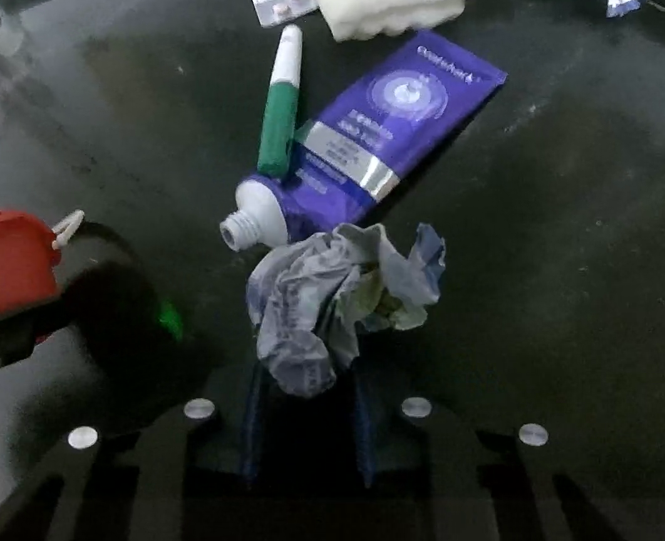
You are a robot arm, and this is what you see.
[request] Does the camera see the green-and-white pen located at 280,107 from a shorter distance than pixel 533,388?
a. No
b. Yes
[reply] a. No
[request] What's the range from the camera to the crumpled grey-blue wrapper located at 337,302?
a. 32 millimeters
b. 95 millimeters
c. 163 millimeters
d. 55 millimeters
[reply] b. 95 millimeters
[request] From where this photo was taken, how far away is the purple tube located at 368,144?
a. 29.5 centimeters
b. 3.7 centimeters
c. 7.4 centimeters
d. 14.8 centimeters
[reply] d. 14.8 centimeters
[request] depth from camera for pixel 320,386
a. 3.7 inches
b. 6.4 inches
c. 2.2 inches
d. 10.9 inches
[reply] a. 3.7 inches
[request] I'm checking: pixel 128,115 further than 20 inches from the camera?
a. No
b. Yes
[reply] a. No
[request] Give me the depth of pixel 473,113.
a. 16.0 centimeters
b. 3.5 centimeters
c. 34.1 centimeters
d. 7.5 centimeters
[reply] a. 16.0 centimeters
